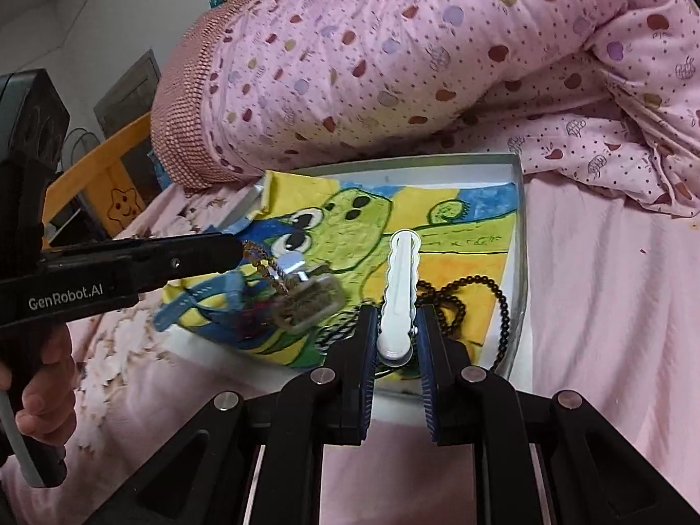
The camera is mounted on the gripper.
How wide is the white clip, for grasping purposes (cm)? Reply in plain English. Answer: A grasp on the white clip requires a jaw opening of about 1.4 centimetres.
Compare the depth of the bed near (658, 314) and the rolled pink quilt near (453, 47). Which is farther? Reply in plain English. Answer: Of the two, the bed and the rolled pink quilt, the farther is the rolled pink quilt.
Taking depth into account, what's the distance between the bed and the white clip near (401, 288) (cm)? Reply in plain English. Answer: The Euclidean distance from the bed to the white clip measures 18.4 centimetres.
